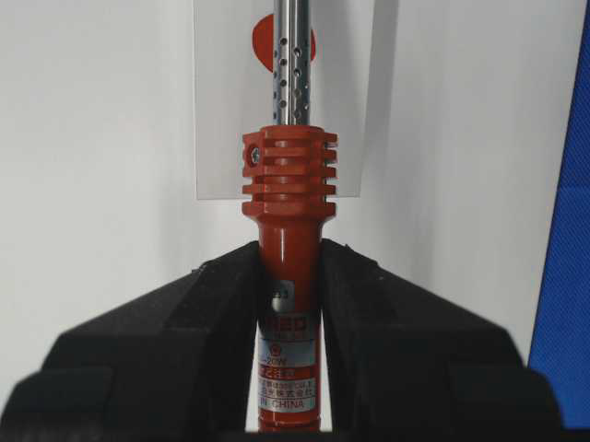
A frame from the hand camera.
Operator: What's farther from the viewpoint: point (569, 401) or point (546, 399)?
Robot: Point (569, 401).
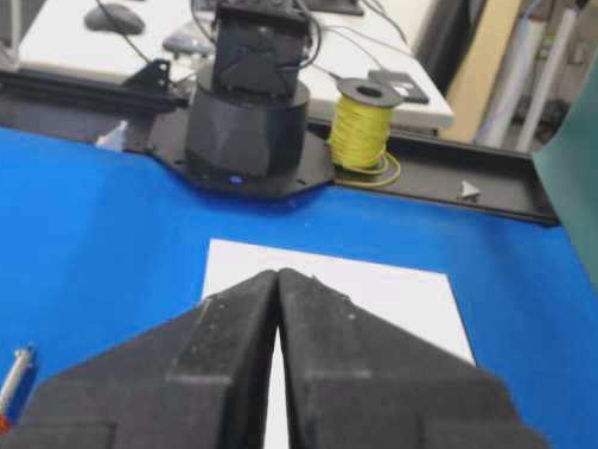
Operator: What's farther from the viewpoint: point (153, 8) or point (113, 310)?
Robot: Point (153, 8).
